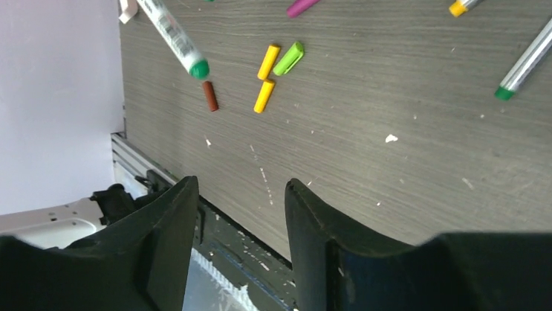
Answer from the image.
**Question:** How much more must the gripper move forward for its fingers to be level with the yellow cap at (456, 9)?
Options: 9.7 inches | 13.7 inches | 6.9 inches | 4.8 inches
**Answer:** 4.8 inches

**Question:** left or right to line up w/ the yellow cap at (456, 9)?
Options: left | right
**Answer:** right

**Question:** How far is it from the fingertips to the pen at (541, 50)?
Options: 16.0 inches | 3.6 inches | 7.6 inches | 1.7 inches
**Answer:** 7.6 inches

